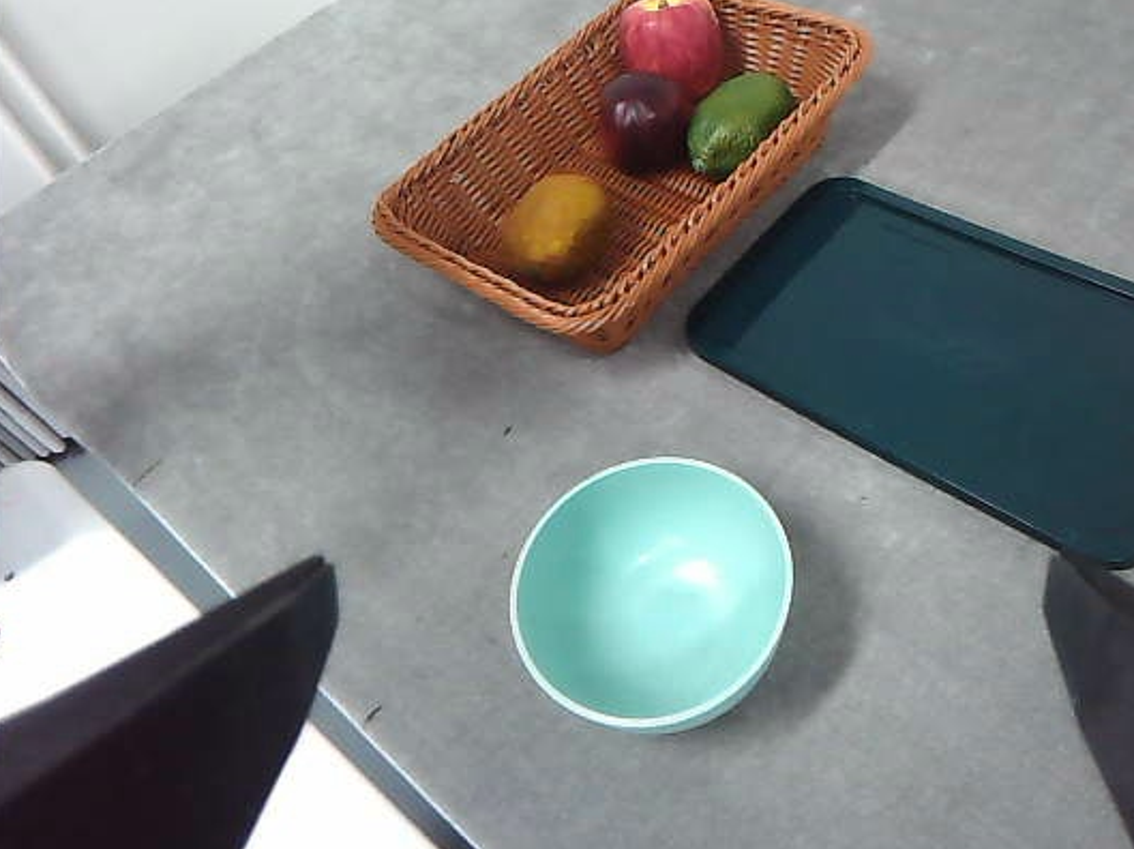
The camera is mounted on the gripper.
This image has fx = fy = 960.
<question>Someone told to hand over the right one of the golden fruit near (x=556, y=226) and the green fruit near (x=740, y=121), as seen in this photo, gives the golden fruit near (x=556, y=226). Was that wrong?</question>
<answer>yes</answer>
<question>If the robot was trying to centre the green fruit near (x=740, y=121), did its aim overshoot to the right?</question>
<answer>no</answer>
